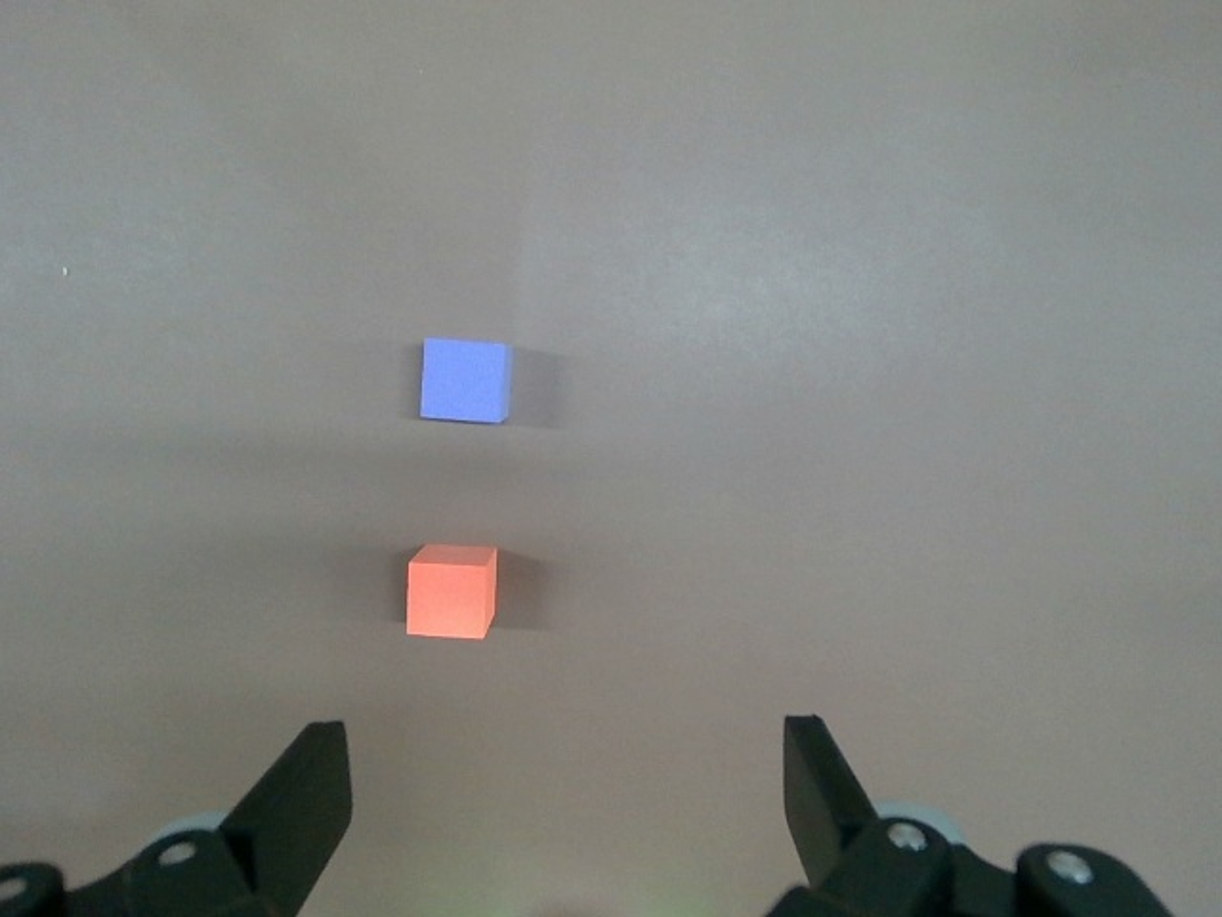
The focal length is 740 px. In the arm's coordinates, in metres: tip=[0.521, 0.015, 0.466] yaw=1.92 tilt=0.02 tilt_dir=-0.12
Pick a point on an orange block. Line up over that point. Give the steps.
Orange block: pixel (451, 589)
Going straight down, the gripper lands at: (602, 457)
Gap right in the picture ≈ -0.121 m
Gap up in the picture ≈ -0.095 m
Picture right, in the arm's axes = (cos(yaw), sin(yaw)) = (cos(1.92), sin(1.92)) = (-0.342, 0.940)
Picture up, in the arm's axes = (-sin(yaw), cos(yaw)) = (-0.940, -0.342)
Move = gap right × picture right + gap up × picture up = -0.121 × (-0.342, 0.940) + (-0.095) × (-0.940, -0.342) = (0.131, -0.081) m
Target = tip + move = (0.521, 0.015) + (0.131, -0.081) = (0.652, -0.066) m
Distance to move = √(0.131² + (-0.081)²) = 0.154 m
Lined up to begin with (within 0.02 m)? 0.154 ≥ 0.02, so no
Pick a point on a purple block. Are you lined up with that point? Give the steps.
Purple block: pixel (464, 377)
Going straight down, the gripper lands at: (602, 457)
Gap right in the picture ≈ -0.102 m
Gap up in the picture ≈ 0.071 m
Picture right, in the arm's axes = (cos(yaw), sin(yaw)) = (cos(1.92), sin(1.92)) = (-0.342, 0.940)
Picture up, in the arm's axes = (-sin(yaw), cos(yaw)) = (-0.940, -0.342)
Move = gap right × picture right + gap up × picture up = -0.102 × (-0.342, 0.940) + 0.071 × (-0.940, -0.342) = (-0.032, -0.120) m
Target = tip + move = (0.521, 0.015) + (-0.032, -0.120) = (0.489, -0.105) m
Distance to move = √((-0.032)² + (-0.120)²) = 0.124 m
Lined up (within 0.02 m)? 0.124 ≥ 0.02, so no
